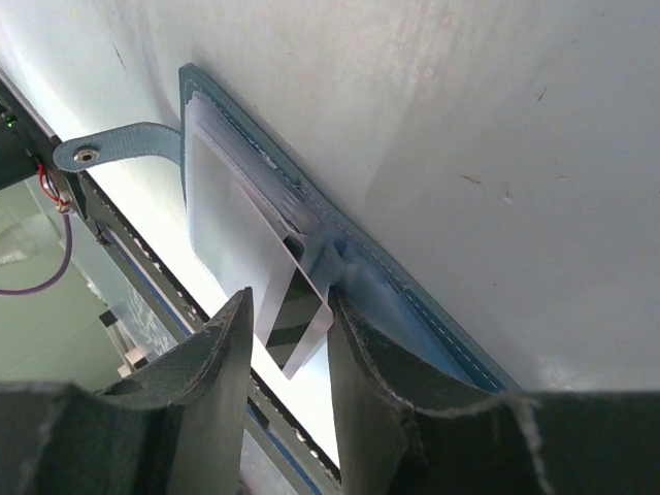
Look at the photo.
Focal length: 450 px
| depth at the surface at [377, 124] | 101 millimeters |
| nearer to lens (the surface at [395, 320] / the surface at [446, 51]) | The surface at [446, 51] |
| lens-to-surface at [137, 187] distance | 269 millimeters |
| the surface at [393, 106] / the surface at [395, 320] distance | 56 millimeters |
